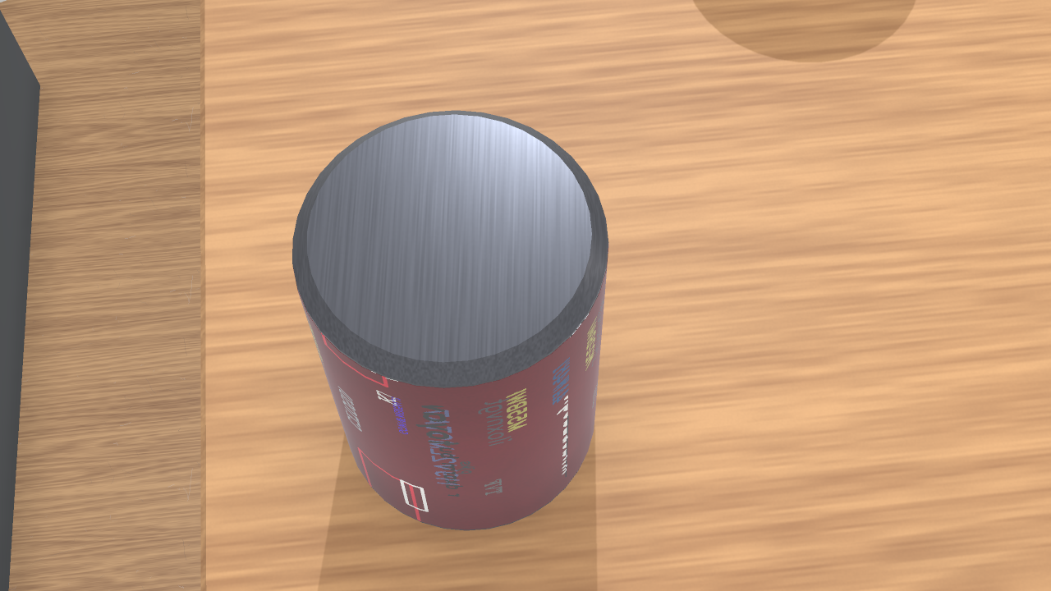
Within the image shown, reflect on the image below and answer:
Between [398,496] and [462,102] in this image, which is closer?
[398,496]

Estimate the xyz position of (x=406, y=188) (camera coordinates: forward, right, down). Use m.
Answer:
(0.336, -0.028, -0.025)

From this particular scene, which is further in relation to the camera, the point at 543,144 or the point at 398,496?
the point at 398,496

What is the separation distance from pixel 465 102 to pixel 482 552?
156 millimetres

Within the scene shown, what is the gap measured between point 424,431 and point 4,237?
3.355 feet

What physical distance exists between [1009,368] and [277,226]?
23.2 cm

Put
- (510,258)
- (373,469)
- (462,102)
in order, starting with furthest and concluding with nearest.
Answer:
(462,102), (373,469), (510,258)

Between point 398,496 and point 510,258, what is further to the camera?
point 398,496

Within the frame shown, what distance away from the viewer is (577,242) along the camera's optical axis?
1.078ft

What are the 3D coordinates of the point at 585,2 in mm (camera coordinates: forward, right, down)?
(499, 21, -103)

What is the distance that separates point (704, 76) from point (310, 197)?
0.627 ft

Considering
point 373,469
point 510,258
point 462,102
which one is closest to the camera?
point 510,258

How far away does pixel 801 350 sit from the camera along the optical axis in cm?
43.7

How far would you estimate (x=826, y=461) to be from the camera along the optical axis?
0.420 m

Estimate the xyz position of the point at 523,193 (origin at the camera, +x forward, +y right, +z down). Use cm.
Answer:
(33.5, 0.0, -2.4)

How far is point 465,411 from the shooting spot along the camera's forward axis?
0.330 meters

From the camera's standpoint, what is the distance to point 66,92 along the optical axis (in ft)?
4.642

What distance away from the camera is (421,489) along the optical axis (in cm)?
38.2

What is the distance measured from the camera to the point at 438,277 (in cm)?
32.5

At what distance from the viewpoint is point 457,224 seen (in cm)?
33.1

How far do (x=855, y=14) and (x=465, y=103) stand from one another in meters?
0.139

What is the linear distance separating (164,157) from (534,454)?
1.083 meters

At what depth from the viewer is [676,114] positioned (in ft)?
1.565
